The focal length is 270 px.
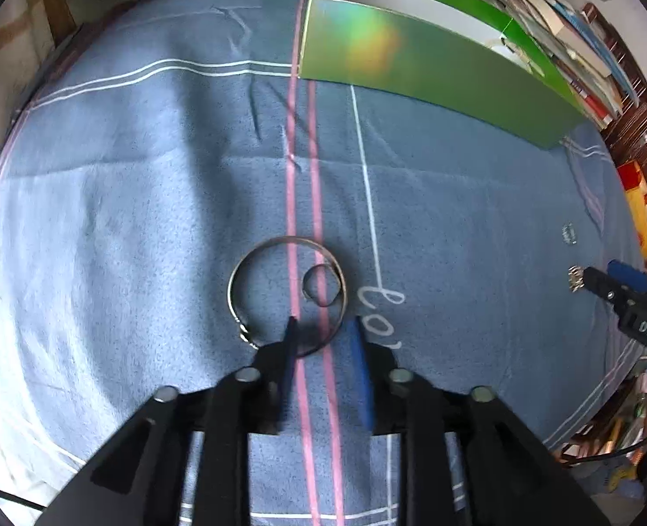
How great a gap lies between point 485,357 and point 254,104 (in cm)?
22.7

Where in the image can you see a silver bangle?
[233, 291]

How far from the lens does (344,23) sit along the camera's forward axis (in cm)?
11.9

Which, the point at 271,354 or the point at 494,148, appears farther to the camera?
the point at 494,148

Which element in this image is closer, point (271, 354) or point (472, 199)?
point (271, 354)

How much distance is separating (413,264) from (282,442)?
121 millimetres

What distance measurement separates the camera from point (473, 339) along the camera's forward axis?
0.145m

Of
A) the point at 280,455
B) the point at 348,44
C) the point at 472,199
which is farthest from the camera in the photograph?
the point at 472,199

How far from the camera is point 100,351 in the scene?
0.109 metres

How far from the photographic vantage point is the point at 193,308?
0.124 meters

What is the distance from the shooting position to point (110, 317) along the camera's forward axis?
0.378 feet

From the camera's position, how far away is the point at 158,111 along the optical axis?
0.145 m

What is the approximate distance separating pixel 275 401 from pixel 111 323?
4.42 inches

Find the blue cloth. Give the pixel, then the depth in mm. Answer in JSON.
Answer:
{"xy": [124, 239], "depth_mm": 126}

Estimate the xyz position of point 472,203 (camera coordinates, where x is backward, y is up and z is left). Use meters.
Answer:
(-0.168, 0.042, -0.106)

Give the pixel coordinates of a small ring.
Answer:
(321, 286)

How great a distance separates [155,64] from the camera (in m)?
0.155

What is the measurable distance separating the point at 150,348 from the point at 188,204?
3.22 inches

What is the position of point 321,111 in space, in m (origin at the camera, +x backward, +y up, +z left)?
(-0.166, 0.103, 0.001)

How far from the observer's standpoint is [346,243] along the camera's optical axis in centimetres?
14.6
